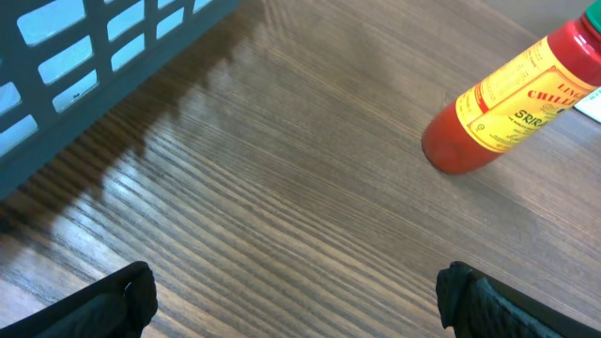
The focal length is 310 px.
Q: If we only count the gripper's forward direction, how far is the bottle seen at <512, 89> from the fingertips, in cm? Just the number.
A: 14.3
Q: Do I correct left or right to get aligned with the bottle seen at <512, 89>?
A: right
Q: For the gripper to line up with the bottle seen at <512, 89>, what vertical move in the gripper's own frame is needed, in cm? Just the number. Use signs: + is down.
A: -3.0
